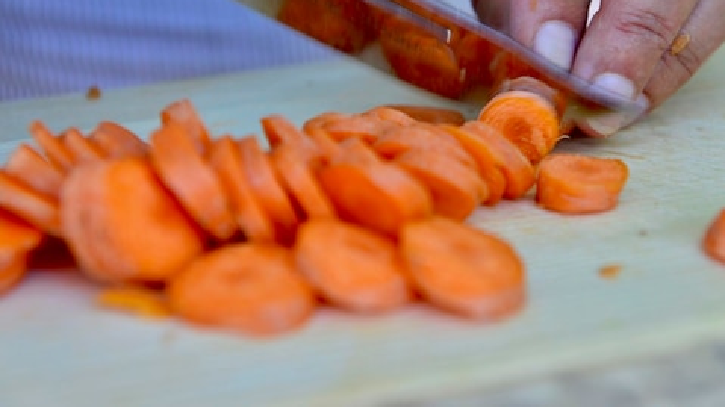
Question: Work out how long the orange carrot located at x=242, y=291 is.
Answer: Approx. 3.0 centimetres.

